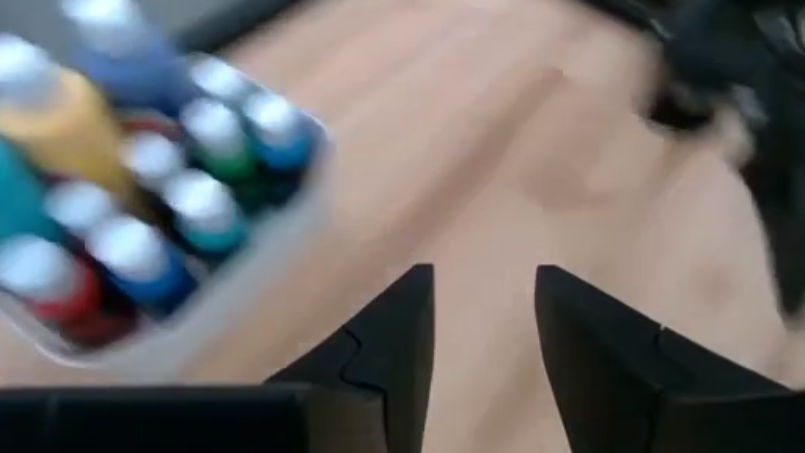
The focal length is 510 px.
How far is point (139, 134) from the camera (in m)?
0.299
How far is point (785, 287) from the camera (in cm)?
20.2
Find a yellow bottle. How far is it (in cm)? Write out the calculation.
Location: (40, 104)
Edge pixels: (27, 154), (87, 82)
Span in pixels = sqrt((87 - 27)**2 + (154 - 82)**2) = 94 px
True span ~ 4.7 cm
Distance = focal length * true span / span in pixels = 510 * 4.7 / 94 = 25.5 cm
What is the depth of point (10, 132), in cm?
24.9
